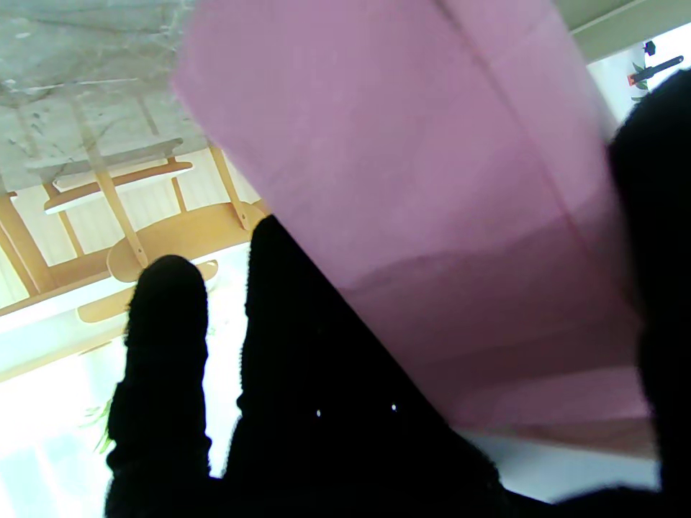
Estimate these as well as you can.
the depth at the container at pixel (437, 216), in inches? 2.6 inches.
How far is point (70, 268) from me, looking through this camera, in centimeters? 42.9 centimeters.
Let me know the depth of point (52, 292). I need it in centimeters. 42.0 centimeters.
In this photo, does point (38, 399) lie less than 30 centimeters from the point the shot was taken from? No.
